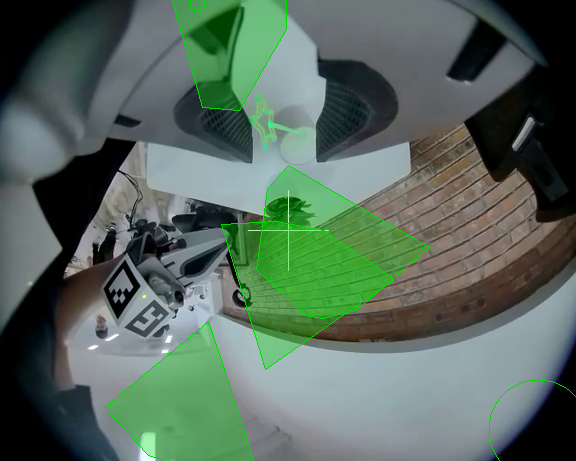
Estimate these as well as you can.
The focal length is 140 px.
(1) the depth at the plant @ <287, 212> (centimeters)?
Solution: 36.2
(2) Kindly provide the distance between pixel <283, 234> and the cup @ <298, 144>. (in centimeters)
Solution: 92.0
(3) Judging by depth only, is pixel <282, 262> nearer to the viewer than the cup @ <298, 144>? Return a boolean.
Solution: False
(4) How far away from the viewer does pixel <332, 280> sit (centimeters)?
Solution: 73.5
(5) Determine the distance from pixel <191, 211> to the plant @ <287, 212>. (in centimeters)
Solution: 152.5
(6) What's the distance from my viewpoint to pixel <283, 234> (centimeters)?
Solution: 111.0
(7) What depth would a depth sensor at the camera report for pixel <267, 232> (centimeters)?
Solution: 129.5
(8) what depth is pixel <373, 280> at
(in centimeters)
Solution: 56.9
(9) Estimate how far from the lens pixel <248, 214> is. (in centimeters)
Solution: 171.5
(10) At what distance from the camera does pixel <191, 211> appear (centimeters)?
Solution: 139.1
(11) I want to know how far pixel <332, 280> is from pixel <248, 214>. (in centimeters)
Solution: 133.5
